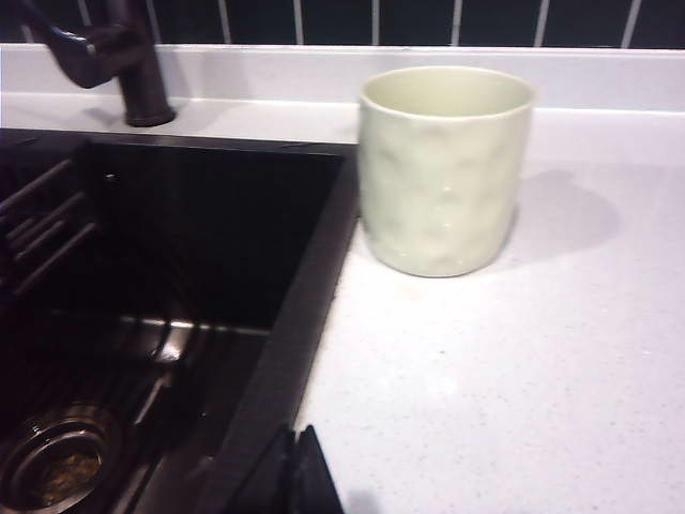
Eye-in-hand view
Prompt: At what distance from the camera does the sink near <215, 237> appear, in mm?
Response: About 454 millimeters.

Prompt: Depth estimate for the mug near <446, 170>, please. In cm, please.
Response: About 23.1 centimeters.

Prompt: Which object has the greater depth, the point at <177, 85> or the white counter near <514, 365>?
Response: The point at <177, 85>.

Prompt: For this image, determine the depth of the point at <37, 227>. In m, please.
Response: About 0.408 meters.

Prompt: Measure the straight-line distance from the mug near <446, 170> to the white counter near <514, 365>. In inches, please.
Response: About 3.7 inches.

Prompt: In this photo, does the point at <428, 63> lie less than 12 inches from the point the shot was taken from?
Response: No.

